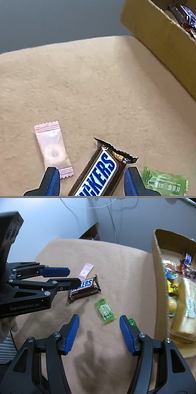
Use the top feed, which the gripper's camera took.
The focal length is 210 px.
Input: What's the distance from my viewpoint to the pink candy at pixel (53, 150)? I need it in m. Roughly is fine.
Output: 0.17 m
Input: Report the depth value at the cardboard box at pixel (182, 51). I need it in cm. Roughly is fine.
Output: 20 cm
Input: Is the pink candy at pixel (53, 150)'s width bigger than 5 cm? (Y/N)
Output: N
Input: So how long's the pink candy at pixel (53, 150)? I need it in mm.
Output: 49 mm
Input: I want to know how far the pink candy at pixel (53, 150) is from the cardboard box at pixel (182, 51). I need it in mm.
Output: 161 mm
